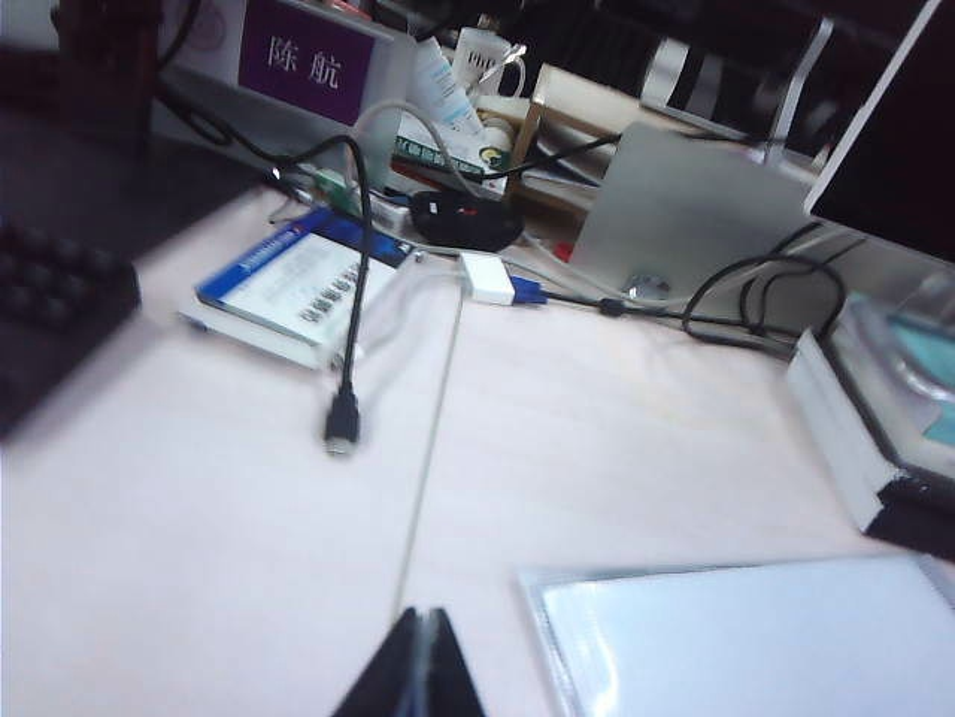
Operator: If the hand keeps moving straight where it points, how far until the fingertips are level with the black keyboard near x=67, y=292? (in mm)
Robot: Roughly 269 mm.
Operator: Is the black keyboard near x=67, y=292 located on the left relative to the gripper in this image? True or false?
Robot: True.
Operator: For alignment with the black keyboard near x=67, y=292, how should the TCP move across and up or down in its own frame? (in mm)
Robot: Left by 219 mm, down by 65 mm.
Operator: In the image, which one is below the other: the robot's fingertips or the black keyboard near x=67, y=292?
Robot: The robot's fingertips.
